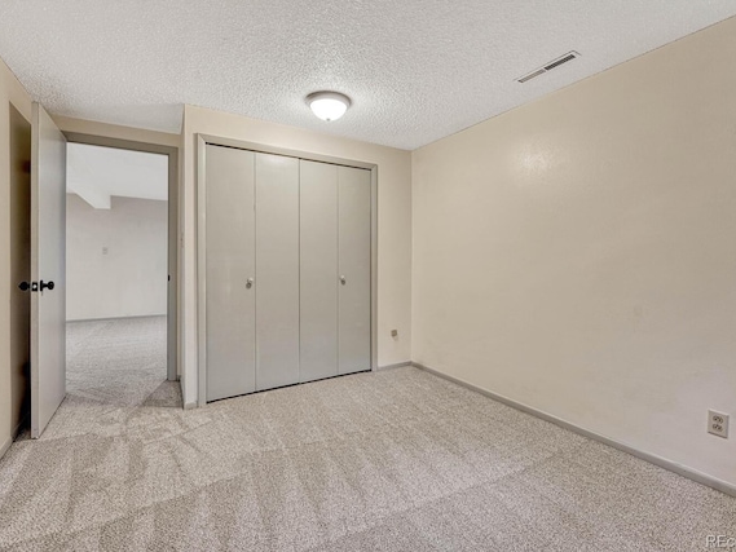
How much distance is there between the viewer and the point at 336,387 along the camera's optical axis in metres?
3.32

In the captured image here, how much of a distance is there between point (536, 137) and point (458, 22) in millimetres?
1183

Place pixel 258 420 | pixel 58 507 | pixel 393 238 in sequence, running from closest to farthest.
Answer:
pixel 58 507
pixel 258 420
pixel 393 238

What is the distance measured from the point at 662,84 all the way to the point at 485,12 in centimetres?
112

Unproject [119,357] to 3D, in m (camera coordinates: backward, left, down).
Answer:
(-4.40, 2.97, 0.98)

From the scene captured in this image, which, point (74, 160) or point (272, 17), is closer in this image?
point (272, 17)

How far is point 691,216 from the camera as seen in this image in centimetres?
188

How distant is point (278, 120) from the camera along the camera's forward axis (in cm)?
312

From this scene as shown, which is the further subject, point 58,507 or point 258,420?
point 258,420

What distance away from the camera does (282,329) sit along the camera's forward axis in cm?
328

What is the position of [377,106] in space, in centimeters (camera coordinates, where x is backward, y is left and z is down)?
(-280, -7, -131)

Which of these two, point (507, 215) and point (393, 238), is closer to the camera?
point (507, 215)

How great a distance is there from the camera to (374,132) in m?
3.39

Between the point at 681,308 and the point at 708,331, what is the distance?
0.16 meters

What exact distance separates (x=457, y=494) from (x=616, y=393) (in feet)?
4.01

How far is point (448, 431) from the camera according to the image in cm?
245

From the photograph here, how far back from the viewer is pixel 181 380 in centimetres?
318

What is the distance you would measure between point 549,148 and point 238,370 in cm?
297

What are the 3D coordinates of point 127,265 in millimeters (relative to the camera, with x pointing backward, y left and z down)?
(-7258, 4742, -203)

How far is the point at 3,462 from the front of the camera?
2.07 metres

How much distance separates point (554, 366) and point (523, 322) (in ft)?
1.25

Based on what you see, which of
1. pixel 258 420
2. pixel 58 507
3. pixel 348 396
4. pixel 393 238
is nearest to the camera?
pixel 58 507

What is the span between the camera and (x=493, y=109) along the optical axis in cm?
284
